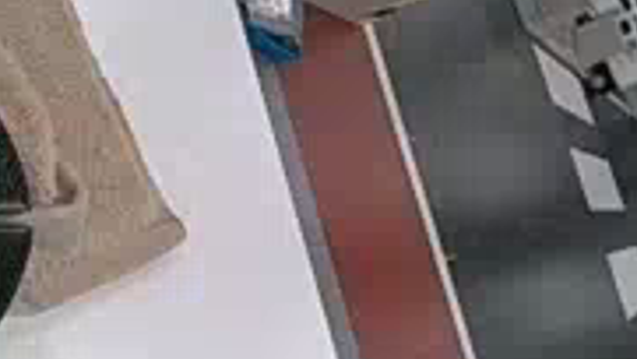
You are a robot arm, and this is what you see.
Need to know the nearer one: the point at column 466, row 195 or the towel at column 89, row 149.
the towel at column 89, row 149

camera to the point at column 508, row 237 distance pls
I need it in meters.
4.046 meters

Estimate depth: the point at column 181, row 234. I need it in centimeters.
40.3 centimeters

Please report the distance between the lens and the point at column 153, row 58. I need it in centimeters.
46.5 centimeters

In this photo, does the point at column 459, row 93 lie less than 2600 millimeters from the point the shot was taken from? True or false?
false

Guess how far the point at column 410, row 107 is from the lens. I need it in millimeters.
3432 millimeters

